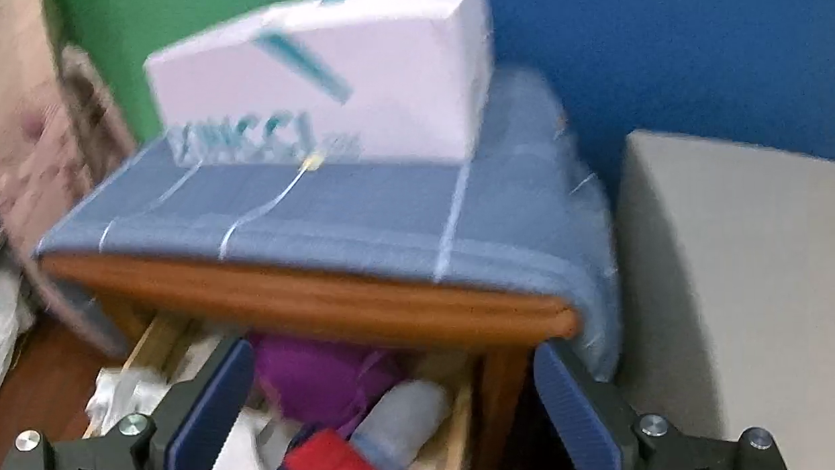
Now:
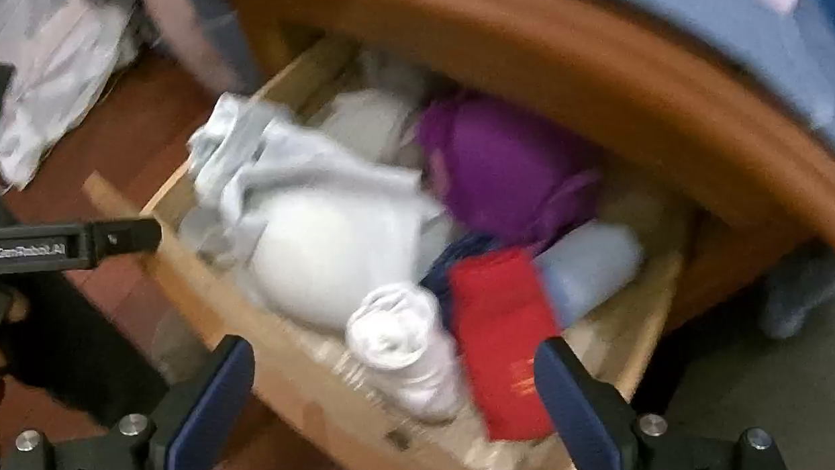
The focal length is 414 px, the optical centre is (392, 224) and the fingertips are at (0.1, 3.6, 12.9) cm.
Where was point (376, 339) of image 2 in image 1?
out of view
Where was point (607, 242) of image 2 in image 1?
[410, 396]
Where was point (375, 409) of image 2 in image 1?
out of view
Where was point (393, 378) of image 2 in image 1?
out of view
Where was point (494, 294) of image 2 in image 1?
[312, 468]
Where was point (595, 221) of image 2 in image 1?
[400, 383]
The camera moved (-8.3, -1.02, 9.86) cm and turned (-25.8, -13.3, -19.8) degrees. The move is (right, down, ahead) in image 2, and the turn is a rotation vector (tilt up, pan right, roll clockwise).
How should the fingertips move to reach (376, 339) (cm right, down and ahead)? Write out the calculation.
Match in image 1: out of view, so can't triangulate
Depth ~ 20.4 cm
Right of the camera = (x - centre x) * depth / focal length = (376 - 392) * 20.4 / 414 = -0.8 cm
Down from the camera = (y - centre y) * depth / focal length = (339 - 224) * 20.4 / 414 = 5.7 cm
Offset = (right, down, depth) - fingertips = (-0.8, 5.7, 20.4) - (0.1, 3.6, 12.9) = (-0.9, 2.1, 7.5) cm
Is that point where the fingertips would close? no
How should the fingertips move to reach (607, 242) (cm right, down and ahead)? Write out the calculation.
Match in image 1: (410, 396)
Lens distortion: too large to triangulate
Depth ~ 27.1 cm
Right of the camera ~ 15.5 cm
Down from the camera ~ 1.3 cm
Offset = (right, down, depth) - fingertips = (15.5, 1.3, 27.1) - (0.1, 3.6, 12.9) = (15.4, -2.3, 14.2) cm
Is that point where the fingertips would close? no
